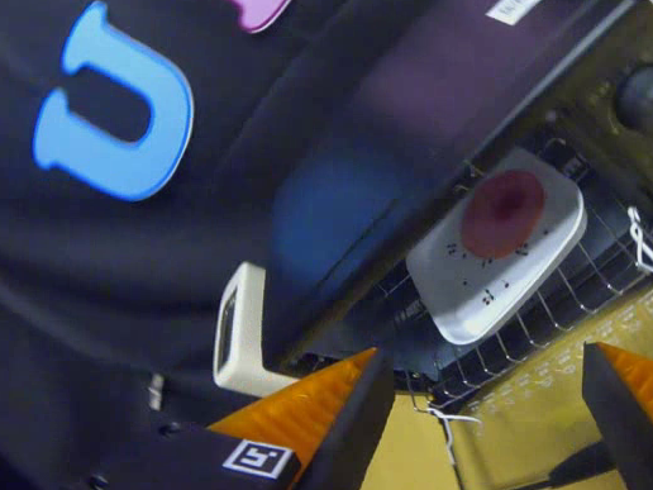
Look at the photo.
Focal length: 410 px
the depth at the toaster oven at pixel 475,131? Reply in plain English.
Answer: The toaster oven at pixel 475,131 is at a depth of 16 centimeters.
What depth would a depth sensor at the camera report for the surface at 446,122? Reply in plain English.
Answer: From the viewpoint of this photo, the surface at 446,122 is 19 centimeters away.
camera to the surface at 406,298 distance pls
Reply in plain English.
Answer: Seen from the camera, the surface at 406,298 lies at a depth of 39 centimeters.
Camera distance of the surface at 315,308? Reply in plain English.
Answer: Measured from the camera, the surface at 315,308 is 24 centimeters away.
The surface at 387,14 vs the surface at 423,333, which is nearer the lens? Reply in plain English.
Answer: The nearer to the camera, of the surface at 387,14 and the surface at 423,333, is the surface at 423,333.
What's the distance from my viewpoint to the surface at 625,251? Reply in plain English.
Answer: The estimated depth of the surface at 625,251 from the camera is 21 centimeters.
camera to the surface at 522,250 distance pls
Reply in plain English.
Answer: The distance between the lens and the surface at 522,250 is 25 centimeters.
Now find how far the surface at 522,250 is from the toaster oven at pixel 475,131. Reply in plain English.
Answer: Between the toaster oven at pixel 475,131 and the surface at 522,250, the distance is 13 centimeters.
